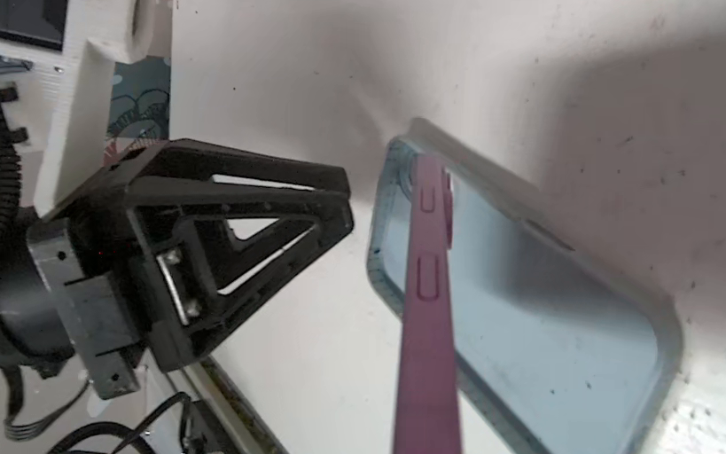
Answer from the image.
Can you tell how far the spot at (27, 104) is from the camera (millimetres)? 236 mm
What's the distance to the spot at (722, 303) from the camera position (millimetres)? 151 mm
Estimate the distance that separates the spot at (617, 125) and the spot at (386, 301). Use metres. 0.148 m
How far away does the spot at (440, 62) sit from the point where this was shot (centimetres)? 25.1 cm
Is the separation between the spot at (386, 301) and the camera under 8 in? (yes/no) no
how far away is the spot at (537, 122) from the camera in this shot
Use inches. 8.0 in
